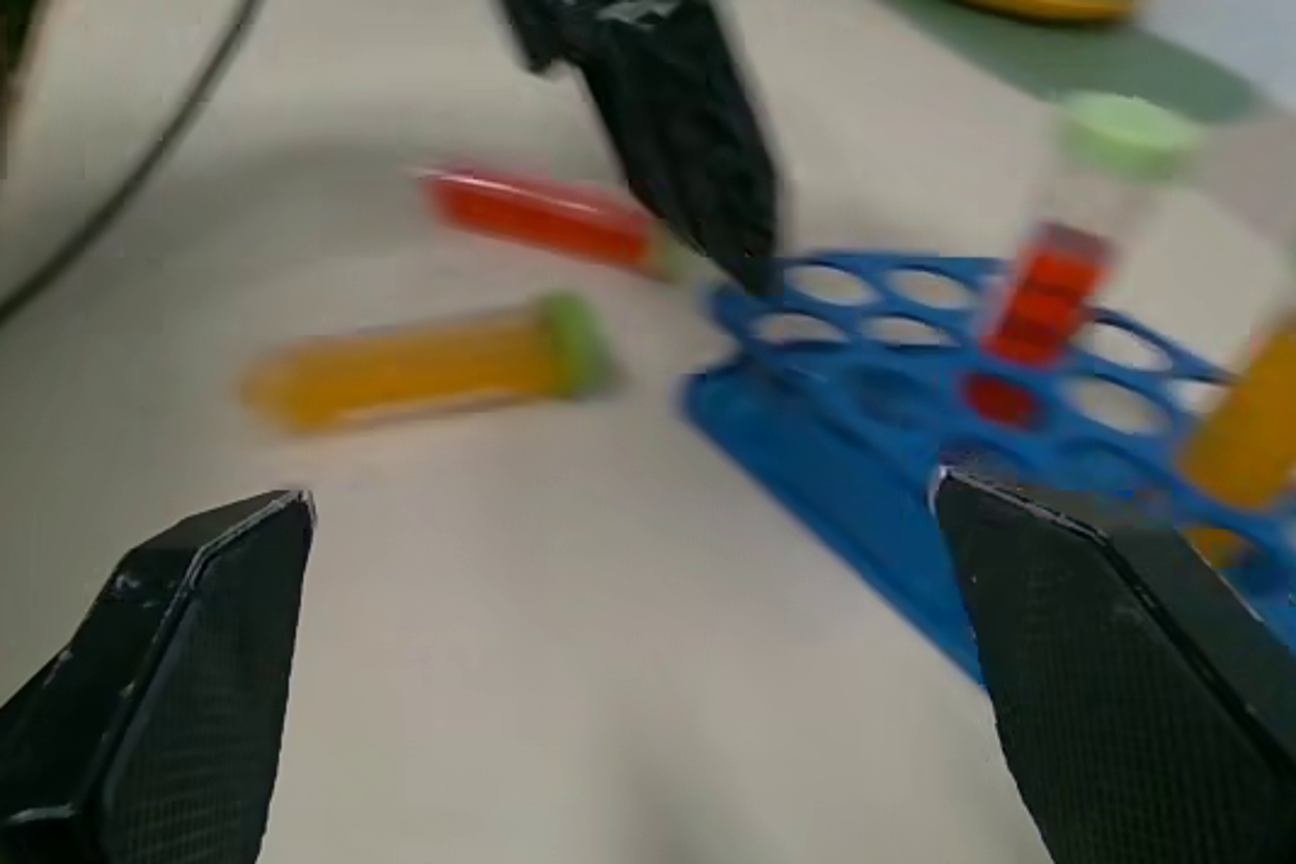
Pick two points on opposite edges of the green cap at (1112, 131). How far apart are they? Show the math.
True size ≈ 3.3 cm
Endpoints: (1063, 114), (1191, 160)
Apparent size = √((1191 − 1063)² + (160 − 114)²) = 136 px
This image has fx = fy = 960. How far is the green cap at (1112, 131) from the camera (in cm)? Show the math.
Distance = focal length × true size ÷ apparent size = 960 × 3.3 ÷ 136 = 23.3 cm
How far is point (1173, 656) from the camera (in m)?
0.064
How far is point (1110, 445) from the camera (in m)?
0.267
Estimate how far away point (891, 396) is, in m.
0.280
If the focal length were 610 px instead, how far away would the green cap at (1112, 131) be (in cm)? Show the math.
Distance = focal length × true size ÷ apparent size = 610 × 3.3 ÷ 136 = 14.8 cm
